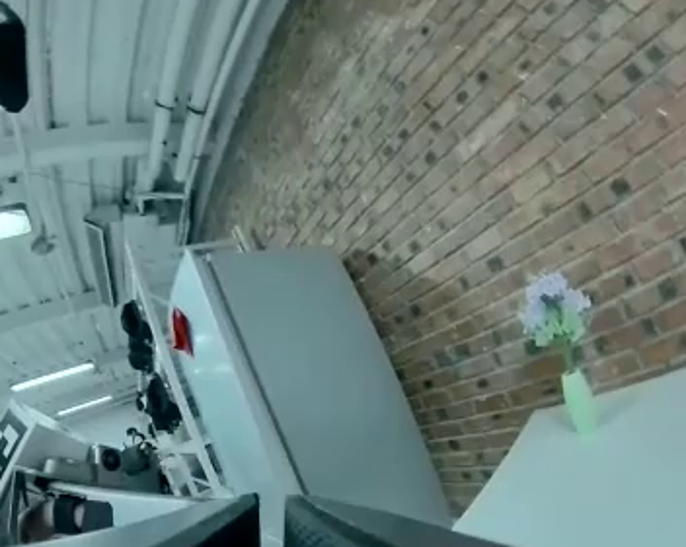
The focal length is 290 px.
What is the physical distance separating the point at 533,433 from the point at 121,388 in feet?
16.67

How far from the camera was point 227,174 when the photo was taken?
1.88m

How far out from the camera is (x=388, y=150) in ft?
3.51

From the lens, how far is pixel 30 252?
5.542ft

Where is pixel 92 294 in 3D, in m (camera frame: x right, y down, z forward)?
(-2.746, 0.099, 2.537)

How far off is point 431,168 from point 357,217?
343mm

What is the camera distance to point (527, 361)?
80.8 cm

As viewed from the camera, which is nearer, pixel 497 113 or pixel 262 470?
pixel 262 470

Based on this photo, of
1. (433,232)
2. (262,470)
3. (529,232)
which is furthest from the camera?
(433,232)

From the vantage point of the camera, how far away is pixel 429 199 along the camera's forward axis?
0.99 metres

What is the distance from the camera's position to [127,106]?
152.2 centimetres

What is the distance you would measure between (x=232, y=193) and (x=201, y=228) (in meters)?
0.64

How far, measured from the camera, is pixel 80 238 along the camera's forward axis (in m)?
1.99

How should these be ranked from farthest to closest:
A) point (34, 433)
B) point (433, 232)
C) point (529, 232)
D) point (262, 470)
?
point (433, 232) → point (529, 232) → point (262, 470) → point (34, 433)

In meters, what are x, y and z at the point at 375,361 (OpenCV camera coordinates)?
(0.120, 0.301, 1.014)

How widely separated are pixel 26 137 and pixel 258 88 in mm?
1409

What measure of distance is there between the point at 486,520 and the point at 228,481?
0.91 meters

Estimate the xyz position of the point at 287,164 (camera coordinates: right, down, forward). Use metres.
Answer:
(-0.255, -0.547, 1.453)

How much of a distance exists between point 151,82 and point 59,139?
26.03 inches

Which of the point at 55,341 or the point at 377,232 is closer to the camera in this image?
the point at 377,232

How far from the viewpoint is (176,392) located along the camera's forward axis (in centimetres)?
99.6

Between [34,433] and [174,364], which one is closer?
[34,433]

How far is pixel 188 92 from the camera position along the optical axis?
1.48m
